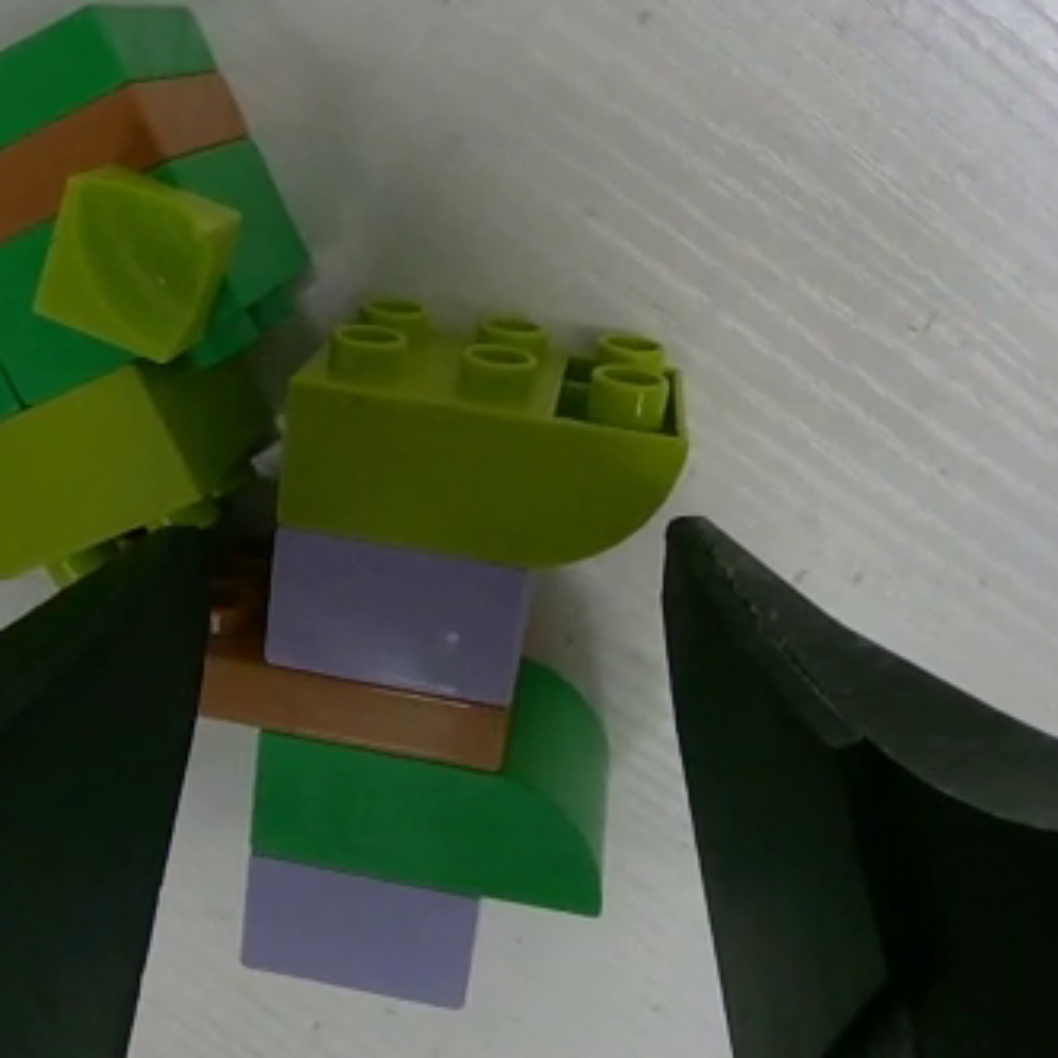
Scanning the photo from left to right, which object comes up first: the purple brick at column 361, row 613 or the green brick at column 100, row 49? -> The green brick.
Because of the green brick at column 100, row 49, which side of the frame is the risky lane, right or left? -> Left.
